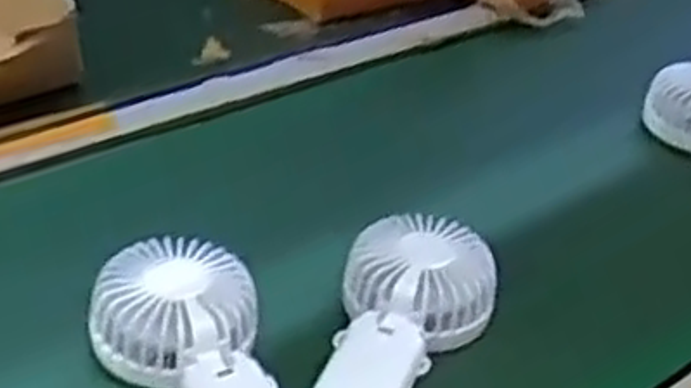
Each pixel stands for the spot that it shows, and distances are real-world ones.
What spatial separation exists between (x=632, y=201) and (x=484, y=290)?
0.10 meters

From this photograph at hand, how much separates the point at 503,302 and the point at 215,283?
17.6 cm

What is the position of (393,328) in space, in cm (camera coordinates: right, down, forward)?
(2.7, 7.4, 64.7)

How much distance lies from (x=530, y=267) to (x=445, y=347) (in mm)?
72

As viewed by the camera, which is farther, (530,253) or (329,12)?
(329,12)

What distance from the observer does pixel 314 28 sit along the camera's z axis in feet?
3.62

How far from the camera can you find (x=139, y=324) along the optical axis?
620 mm

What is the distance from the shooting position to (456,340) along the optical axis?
677 mm

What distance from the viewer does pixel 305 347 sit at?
25.53 inches

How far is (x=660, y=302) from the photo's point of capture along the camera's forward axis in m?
0.65

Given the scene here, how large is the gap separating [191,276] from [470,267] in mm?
166

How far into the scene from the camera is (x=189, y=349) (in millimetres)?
615

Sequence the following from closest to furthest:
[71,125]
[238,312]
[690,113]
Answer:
[238,312]
[71,125]
[690,113]

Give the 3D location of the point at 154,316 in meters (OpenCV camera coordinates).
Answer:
(-0.099, 0.064, 0.619)

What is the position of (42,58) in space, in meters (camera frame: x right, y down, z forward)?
(-0.219, -0.099, 0.869)

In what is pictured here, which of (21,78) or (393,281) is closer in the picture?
(393,281)

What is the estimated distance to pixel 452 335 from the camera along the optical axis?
67.6cm

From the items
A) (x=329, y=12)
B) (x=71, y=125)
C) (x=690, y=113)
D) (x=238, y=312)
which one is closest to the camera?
(x=238, y=312)

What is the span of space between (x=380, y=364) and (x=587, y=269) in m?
0.14

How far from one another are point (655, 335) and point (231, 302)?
0.779 feet

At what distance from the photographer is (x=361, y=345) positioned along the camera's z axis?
642mm

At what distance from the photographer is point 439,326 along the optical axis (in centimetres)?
67.1
